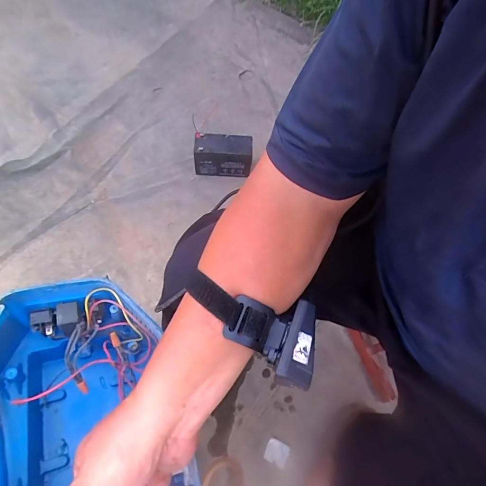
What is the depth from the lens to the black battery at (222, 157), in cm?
88.1
